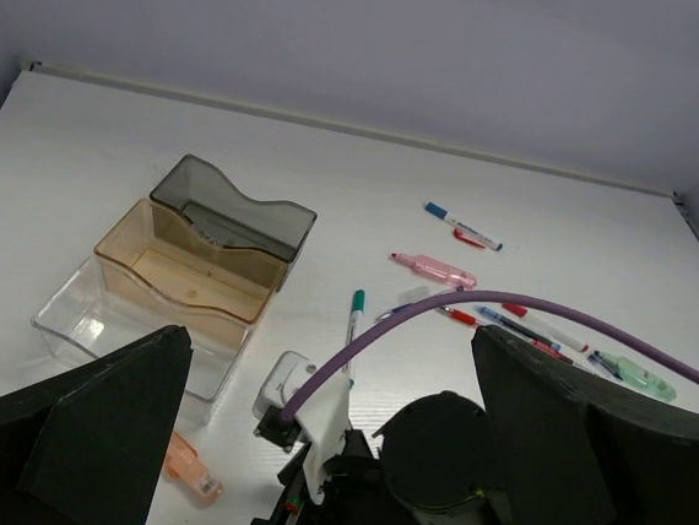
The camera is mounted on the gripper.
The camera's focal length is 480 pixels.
Input: is the camera less than 100 centimeters away from the spot at pixel (475, 104)
(A) Yes
(B) No
Output: A
Input: Can you tell if the spot at pixel (32, 310) is closer to the camera than the spot at pixel (443, 331)?
(A) Yes
(B) No
Output: A
Input: Which of these is closer to the viewer: the spot at pixel (672, 319) or the spot at pixel (342, 321)?
(A) the spot at pixel (342, 321)
(B) the spot at pixel (672, 319)
Output: A
Input: Give me the depth of the spot at pixel (204, 124).
(A) 65.5 centimeters
(B) 44.3 centimeters
Output: A
Input: distance camera the spot at pixel (372, 264)
(A) 33.1 centimeters
(B) 106.4 centimeters
(C) 59.4 centimeters
(D) 18.5 centimeters
Output: C
Input: How much distance lies between the spot at pixel (342, 321) and the spot at pixel (475, 104), point to point?
(A) 43.8 centimeters
(B) 18.1 centimeters
(C) 28.1 centimeters
(D) 68.3 centimeters
Output: A
Input: What distance is there between the spot at pixel (32, 310) and the spot at pixel (443, 331)?
(A) 26.3 centimeters
(B) 42.3 centimeters
Output: B
